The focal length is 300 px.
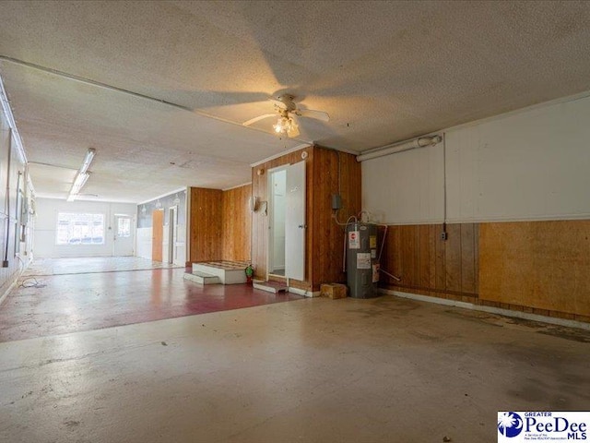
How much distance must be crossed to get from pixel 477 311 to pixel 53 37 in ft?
17.6

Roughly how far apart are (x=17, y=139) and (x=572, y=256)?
801 centimetres

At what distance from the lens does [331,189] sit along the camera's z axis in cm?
530

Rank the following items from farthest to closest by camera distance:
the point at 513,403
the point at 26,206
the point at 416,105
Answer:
the point at 26,206
the point at 416,105
the point at 513,403

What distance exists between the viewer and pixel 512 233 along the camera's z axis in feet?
12.3

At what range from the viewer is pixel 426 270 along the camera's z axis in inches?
183

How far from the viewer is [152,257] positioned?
1218cm

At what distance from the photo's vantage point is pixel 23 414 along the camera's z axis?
5.20 ft

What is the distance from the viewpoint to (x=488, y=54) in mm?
2613

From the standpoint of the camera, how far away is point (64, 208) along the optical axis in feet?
43.9

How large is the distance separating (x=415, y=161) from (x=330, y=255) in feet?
6.84

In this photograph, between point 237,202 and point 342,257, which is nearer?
point 342,257

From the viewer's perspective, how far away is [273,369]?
2.16 meters

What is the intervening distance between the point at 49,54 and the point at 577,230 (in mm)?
5526

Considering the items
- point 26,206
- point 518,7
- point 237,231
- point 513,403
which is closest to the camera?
point 513,403

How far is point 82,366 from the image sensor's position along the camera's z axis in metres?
2.18

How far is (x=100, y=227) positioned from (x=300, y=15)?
606 inches

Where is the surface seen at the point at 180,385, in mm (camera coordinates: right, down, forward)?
(-739, 1053, 1912)

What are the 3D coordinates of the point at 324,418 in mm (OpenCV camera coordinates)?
(155, 1048, 1581)

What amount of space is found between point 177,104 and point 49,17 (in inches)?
59.5

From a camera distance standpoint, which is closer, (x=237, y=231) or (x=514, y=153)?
(x=514, y=153)

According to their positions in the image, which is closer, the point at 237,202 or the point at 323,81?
the point at 323,81

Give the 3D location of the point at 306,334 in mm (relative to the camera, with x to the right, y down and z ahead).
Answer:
(115, 1123, 2953)
